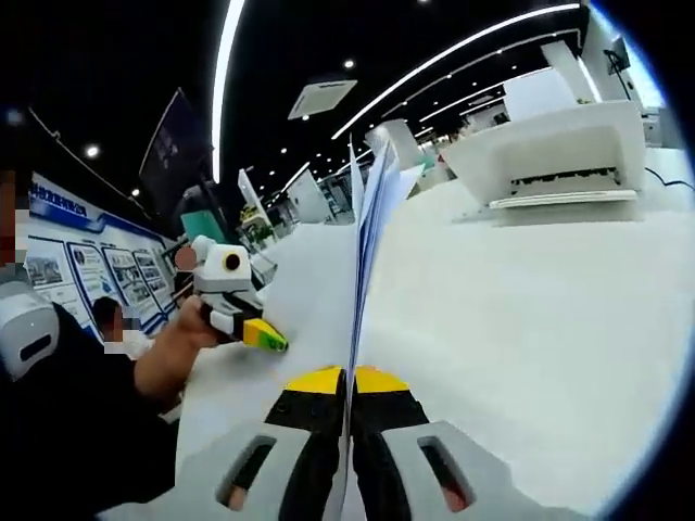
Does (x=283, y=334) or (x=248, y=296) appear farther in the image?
(x=248, y=296)

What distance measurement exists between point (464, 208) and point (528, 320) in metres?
0.396

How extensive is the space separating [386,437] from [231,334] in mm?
219

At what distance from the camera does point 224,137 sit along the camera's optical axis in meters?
2.956

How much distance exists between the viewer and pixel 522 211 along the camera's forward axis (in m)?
0.295

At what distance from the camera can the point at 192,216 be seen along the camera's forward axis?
76.9 cm

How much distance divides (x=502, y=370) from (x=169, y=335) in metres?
0.407

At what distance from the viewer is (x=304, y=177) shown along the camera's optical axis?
2575 mm

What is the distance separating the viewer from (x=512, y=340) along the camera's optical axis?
125 millimetres

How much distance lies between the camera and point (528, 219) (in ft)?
0.857

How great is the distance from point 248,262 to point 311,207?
8.684 feet

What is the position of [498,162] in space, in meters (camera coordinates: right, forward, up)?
(0.271, 0.310, 0.180)

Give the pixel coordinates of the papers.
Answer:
(367,228)

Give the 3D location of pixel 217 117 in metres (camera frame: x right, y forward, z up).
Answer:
(-1.542, 2.008, 1.756)

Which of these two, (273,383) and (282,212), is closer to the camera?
(273,383)

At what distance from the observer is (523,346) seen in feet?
0.373

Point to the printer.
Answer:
(554, 152)

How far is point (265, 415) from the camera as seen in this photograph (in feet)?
0.548

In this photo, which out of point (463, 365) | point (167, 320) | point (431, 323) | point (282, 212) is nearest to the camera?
point (463, 365)
